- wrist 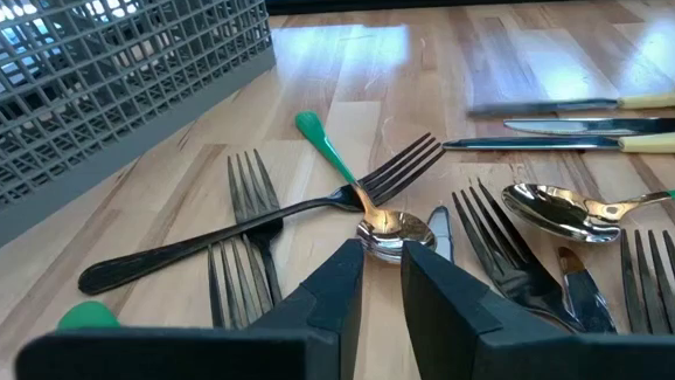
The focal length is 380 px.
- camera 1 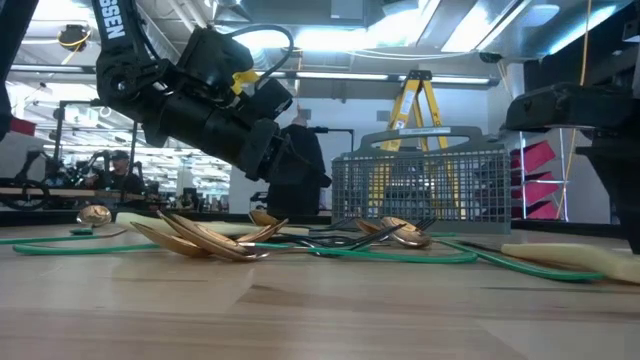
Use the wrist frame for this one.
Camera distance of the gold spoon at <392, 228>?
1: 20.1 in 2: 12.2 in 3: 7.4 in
3
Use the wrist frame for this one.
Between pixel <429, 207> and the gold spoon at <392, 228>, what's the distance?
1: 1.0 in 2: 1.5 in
2
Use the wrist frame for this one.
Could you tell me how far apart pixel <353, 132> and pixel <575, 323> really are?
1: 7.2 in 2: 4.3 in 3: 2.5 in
1
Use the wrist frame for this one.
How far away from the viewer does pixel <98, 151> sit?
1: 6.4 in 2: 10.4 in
2
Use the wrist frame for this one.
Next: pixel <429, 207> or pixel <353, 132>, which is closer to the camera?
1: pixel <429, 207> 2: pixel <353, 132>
1
